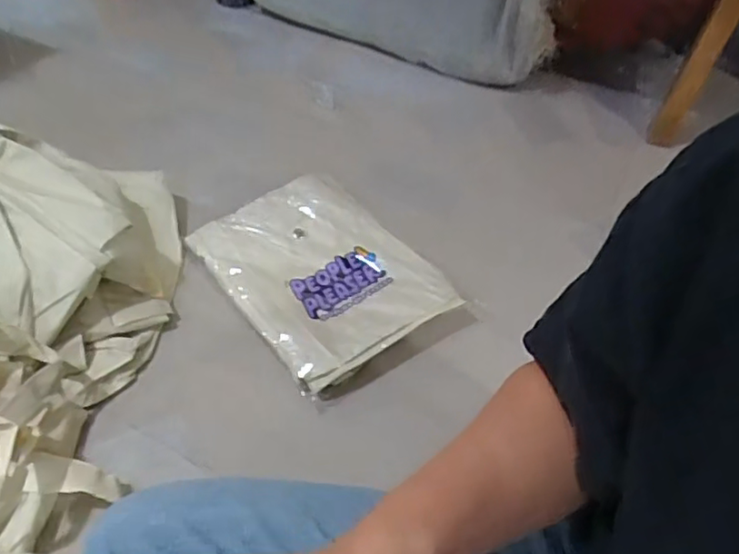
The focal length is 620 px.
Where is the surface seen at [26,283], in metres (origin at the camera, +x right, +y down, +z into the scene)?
(-0.368, 0.007, 0.638)

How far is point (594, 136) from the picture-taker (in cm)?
118.4

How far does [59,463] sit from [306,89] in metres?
0.720

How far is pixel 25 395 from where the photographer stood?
0.572m

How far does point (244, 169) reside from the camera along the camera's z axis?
1096 mm

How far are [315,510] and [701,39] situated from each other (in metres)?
0.882

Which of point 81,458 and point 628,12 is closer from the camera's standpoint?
point 81,458

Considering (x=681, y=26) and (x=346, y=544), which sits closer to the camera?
(x=346, y=544)

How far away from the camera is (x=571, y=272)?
1217 mm

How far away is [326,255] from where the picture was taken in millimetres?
808

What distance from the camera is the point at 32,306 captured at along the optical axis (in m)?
0.635

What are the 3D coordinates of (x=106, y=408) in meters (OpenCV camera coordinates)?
(-0.286, 0.143, 0.652)

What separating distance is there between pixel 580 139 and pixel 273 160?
570 millimetres

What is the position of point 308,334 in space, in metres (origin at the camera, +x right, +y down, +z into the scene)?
(-0.071, 0.067, 0.711)

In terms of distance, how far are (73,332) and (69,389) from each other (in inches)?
2.54

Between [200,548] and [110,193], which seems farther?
[110,193]

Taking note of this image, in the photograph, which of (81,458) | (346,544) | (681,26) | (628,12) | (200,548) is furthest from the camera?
(628,12)

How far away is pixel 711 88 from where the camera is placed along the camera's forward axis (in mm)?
993

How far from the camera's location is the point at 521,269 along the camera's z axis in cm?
119.1

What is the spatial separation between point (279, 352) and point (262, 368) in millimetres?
26

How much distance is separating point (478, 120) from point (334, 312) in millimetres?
512

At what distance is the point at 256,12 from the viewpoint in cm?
122.2

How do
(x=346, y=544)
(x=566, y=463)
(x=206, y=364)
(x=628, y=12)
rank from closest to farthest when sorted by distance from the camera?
(x=346, y=544) → (x=566, y=463) → (x=206, y=364) → (x=628, y=12)
